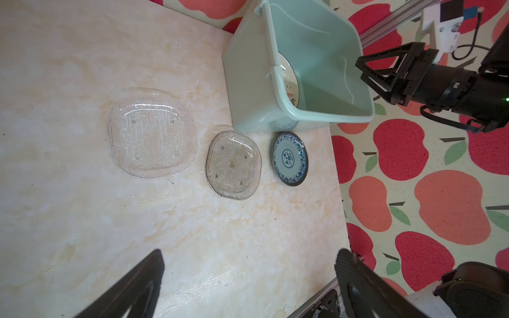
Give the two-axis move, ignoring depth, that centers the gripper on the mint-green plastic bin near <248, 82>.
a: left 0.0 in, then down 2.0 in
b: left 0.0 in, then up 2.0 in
b
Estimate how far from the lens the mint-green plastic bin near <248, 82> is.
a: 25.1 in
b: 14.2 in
b
